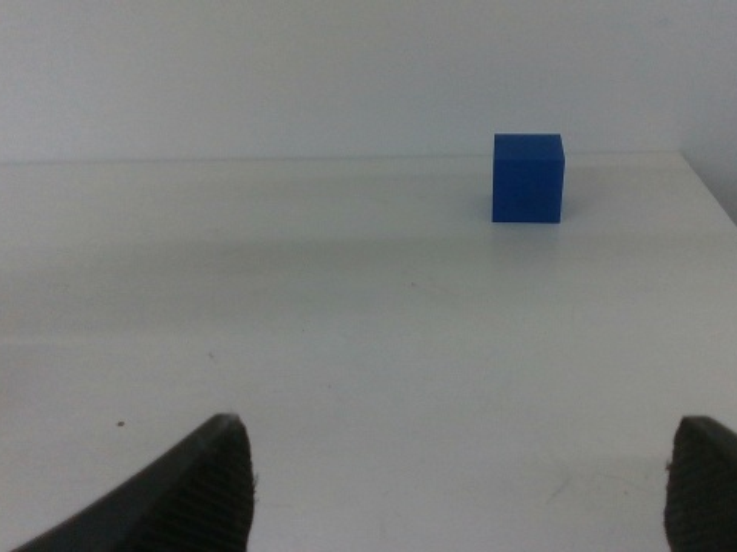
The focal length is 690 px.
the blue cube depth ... 494 mm.
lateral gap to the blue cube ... Right: 67 mm.
